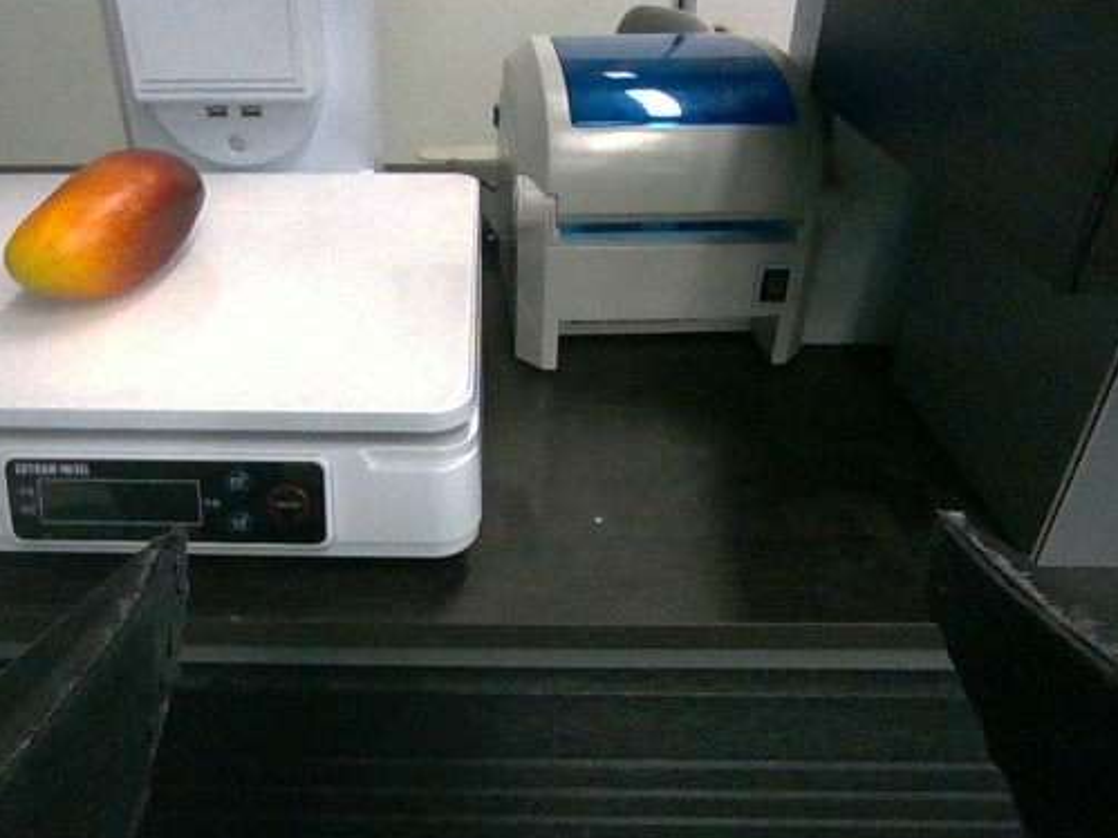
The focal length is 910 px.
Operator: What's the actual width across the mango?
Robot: ~59 mm
